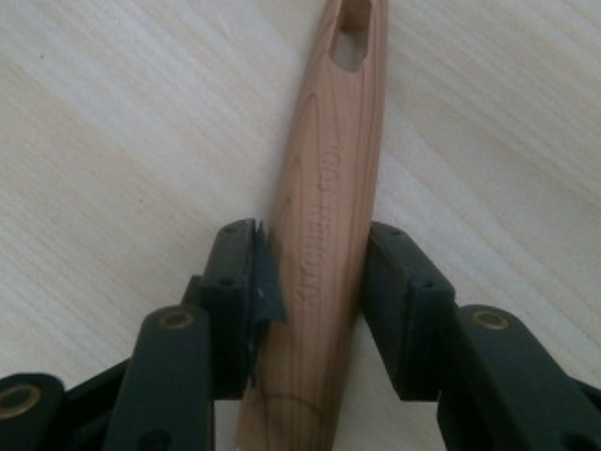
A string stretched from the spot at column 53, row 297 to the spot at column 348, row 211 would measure nine centimetres.
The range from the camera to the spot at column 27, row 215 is eleven centimetres.
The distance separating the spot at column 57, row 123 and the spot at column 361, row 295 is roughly ten centimetres.
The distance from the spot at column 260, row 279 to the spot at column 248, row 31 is eight centimetres.
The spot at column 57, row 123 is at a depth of eleven centimetres.
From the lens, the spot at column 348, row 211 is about nine centimetres away.
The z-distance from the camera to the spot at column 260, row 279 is eight centimetres.
